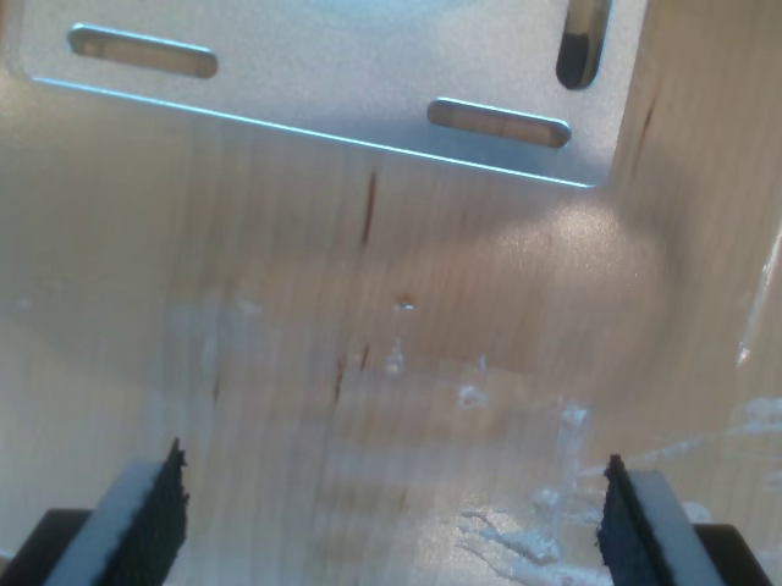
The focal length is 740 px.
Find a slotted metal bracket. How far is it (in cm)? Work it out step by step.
Pixel: (356, 73)
Opposite edges: (117, 91), (627, 91)
Size in pixels = 627 − 117 = 510 px
Actual size ≈ 10.9 cm
Distance from the camera = focal length × actual size / size in pixels = 740 × 10.9 / 510 = 15.8 cm
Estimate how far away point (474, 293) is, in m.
0.17
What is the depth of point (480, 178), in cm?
16.9
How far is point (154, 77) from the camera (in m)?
0.16
